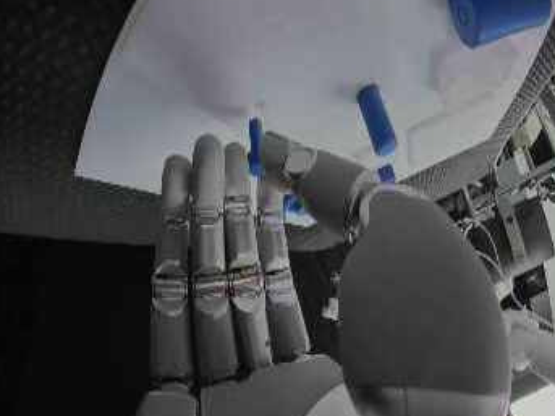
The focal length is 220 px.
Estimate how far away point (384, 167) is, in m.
0.27
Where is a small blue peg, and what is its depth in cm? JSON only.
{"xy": [376, 118], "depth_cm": 12.7}
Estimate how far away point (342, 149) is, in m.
0.21
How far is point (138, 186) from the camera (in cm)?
15.8
